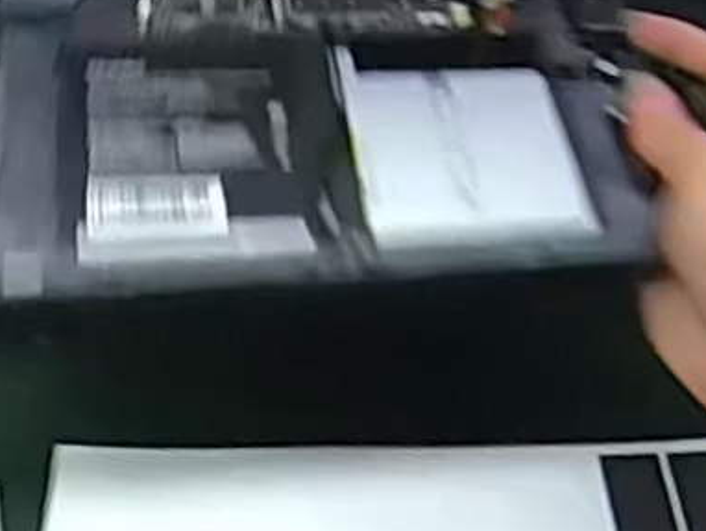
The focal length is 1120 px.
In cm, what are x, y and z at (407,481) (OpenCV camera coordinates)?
(2.2, 8.8, 46.8)

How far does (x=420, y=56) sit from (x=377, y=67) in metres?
0.018

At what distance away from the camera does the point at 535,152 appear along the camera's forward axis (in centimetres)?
38.4

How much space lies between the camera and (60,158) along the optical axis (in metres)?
0.360

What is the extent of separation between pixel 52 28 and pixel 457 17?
150 mm

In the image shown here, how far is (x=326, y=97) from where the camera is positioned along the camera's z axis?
1.279 feet

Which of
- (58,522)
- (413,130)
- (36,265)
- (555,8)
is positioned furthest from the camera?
(58,522)

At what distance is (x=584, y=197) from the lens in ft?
1.230

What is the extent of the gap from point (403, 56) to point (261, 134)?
0.066 m

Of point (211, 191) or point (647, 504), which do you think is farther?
point (647, 504)

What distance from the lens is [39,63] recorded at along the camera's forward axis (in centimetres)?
38.4

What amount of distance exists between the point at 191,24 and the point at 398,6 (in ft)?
0.260

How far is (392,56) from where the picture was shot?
0.404m

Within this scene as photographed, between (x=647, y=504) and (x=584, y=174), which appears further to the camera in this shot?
(x=647, y=504)

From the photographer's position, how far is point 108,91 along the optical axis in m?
0.378

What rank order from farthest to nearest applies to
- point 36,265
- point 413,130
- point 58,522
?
point 58,522
point 413,130
point 36,265

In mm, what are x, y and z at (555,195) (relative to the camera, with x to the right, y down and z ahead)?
(66, -23, 372)

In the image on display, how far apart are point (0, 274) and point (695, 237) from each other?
0.211 m

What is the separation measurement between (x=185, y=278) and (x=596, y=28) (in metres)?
0.191

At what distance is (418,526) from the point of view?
463 millimetres

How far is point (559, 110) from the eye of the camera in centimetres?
39.8

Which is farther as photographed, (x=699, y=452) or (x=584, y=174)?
(x=699, y=452)

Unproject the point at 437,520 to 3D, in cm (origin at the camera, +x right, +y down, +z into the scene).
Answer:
(3.3, 10.1, 46.1)
